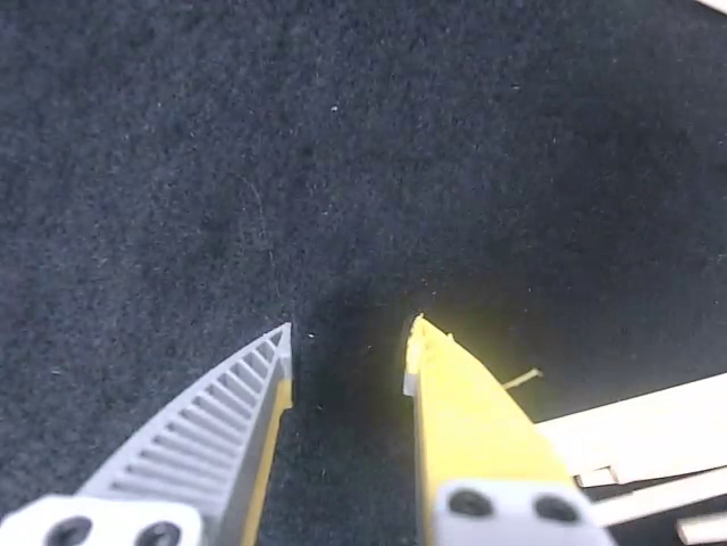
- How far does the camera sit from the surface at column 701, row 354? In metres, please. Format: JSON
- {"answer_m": 0.149}
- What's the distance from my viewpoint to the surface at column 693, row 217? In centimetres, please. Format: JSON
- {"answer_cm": 14.9}
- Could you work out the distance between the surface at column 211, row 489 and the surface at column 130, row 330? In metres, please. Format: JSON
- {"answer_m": 0.073}
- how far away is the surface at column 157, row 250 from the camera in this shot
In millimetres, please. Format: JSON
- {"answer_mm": 139}
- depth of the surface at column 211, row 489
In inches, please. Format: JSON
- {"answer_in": 3.1}
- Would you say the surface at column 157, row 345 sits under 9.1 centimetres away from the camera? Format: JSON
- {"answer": false}
